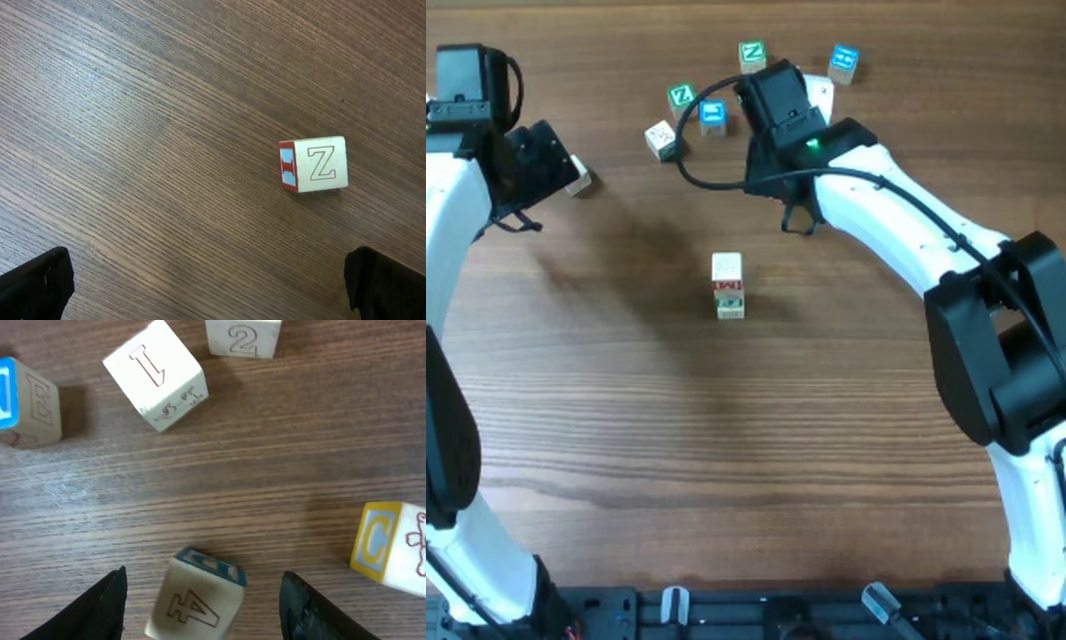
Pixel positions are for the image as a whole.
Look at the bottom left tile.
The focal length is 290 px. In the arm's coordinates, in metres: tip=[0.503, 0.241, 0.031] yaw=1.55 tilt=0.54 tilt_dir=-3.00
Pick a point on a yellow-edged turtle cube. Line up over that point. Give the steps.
Yellow-edged turtle cube: pixel (419, 553)
Going straight down, the gripper lands at: (205, 579)
Gap right in the picture ≈ 0.073 m
Gap up in the picture ≈ 0.012 m
Picture right, in the arm's axes = (cos(yaw), sin(yaw)) = (cos(1.55), sin(1.55)) = (0.021, 1.000)
Picture up, in the arm's axes = (-sin(yaw), cos(yaw)) = (-1.000, 0.021)
Move = gap right * picture right + gap up * picture up = 0.073 * (0.021, 1.000) + 0.012 * (-1.000, 0.021) = (-0.010, 0.073) m
Target = tip + move = (0.503, 0.241) + (-0.010, 0.073) = (0.493, 0.314) m
Length of the move = sqrt((-0.010)^2 + 0.073^2) = 0.074 m
Already lined up (within 0.02 m)? 0.074 >= 0.02, so no
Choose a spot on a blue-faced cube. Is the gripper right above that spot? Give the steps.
Blue-faced cube: pixel (6, 402)
Going straight down, the gripper lands at: (205, 579)
Gap right in the picture ≈ -0.085 m
Gap up in the picture ≈ 0.069 m
Picture right, in the arm's axes = (cos(yaw), sin(yaw)) = (cos(1.55), sin(1.55)) = (0.021, 1.000)
Picture up, in the arm's axes = (-sin(yaw), cos(yaw)) = (-1.000, 0.021)
Move = gap right * picture right + gap up * picture up = -0.085 * (0.021, 1.000) + 0.069 * (-1.000, 0.021) = (-0.071, -0.084) m
Target = tip + move = (0.503, 0.241) + (-0.071, -0.084) = (0.432, 0.157) m
Length of the move = sqrt((-0.071)^2 + (-0.084)^2) = 0.110 m
Lined up (within 0.02 m)? 0.110 >= 0.02, so no
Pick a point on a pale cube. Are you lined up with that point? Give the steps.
Pale cube: pixel (154, 374)
Going straight down, the gripper lands at: (205, 579)
Gap right in the picture ≈ -0.022 m
Gap up in the picture ≈ 0.079 m
Picture right, in the arm's axes = (cos(yaw), sin(yaw)) = (cos(1.55), sin(1.55)) = (0.021, 1.000)
Picture up, in the arm's axes = (-sin(yaw), cos(yaw)) = (-1.000, 0.021)
Move = gap right * picture right + gap up * picture up = -0.022 * (0.021, 1.000) + 0.079 * (-1.000, 0.021) = (-0.079, -0.020) m
Target = tip + move = (0.503, 0.241) + (-0.079, -0.020) = (0.424, 0.221) m
Length of the move = sqrt((-0.079)^2 + (-0.020)^2) = 0.081 m
Lined up (within 0.02 m)? 0.081 >= 0.02, so no
